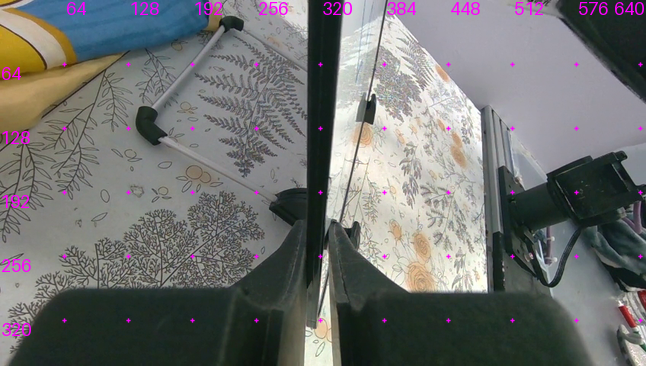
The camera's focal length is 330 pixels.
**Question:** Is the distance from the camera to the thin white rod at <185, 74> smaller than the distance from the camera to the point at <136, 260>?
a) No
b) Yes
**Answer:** a)

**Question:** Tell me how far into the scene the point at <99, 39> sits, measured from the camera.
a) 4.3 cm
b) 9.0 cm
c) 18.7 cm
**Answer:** c)

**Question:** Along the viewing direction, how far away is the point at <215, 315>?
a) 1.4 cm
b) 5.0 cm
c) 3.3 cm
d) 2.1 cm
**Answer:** c)

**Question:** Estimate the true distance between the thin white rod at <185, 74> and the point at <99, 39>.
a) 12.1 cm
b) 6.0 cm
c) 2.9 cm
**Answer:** b)

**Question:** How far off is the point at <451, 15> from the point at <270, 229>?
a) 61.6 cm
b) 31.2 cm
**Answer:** a)

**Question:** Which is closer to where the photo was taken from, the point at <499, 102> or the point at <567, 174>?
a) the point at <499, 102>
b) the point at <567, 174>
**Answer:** b)

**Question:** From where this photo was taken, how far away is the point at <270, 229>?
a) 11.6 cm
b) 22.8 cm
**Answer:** b)

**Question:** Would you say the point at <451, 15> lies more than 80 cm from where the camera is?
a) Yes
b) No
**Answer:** b)

